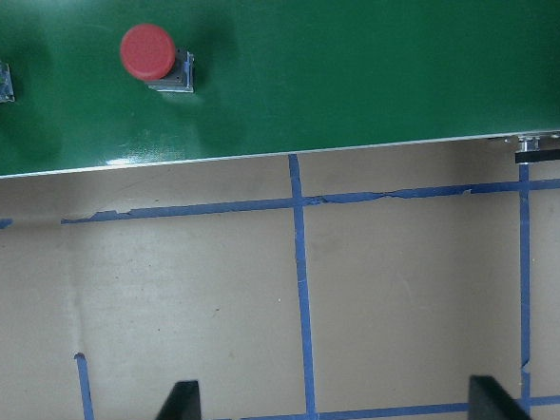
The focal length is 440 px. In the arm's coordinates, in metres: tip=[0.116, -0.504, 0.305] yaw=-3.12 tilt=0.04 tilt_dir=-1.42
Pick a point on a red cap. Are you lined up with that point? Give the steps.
Red cap: pixel (147, 51)
Going straight down, the gripper lands at: (312, 267)
Error right in the image ≈ -0.118 m
Error up in the image ≈ 0.177 m
Image right, in the arm's axes = (cos(yaw), sin(yaw)) = (cos(-3.12), sin(-3.12)) = (-1.000, -0.022)
Image up, in the arm's axes = (-sin(yaw), cos(yaw)) = (0.022, -1.000)
Move = error right × image right + error up × image up = -0.118 × (-1.000, -0.022) + 0.177 × (0.022, -1.000) = (0.122, -0.174) m
Target = tip + move = (0.116, -0.504) + (0.122, -0.174) = (0.238, -0.678) m
Distance to move = √(0.122² + (-0.174)²) = 0.213 m
Lined up (within 0.02 m)? 0.213 ≥ 0.02, so no
